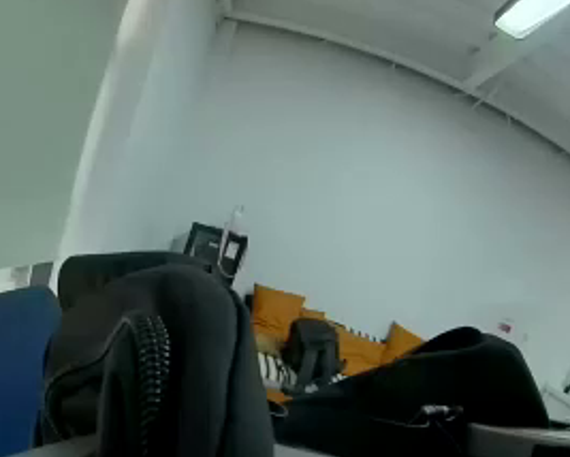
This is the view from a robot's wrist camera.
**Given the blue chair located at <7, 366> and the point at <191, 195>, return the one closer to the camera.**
The blue chair located at <7, 366>.

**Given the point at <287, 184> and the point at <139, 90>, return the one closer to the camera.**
The point at <139, 90>.

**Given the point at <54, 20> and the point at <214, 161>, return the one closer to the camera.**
The point at <54, 20>.

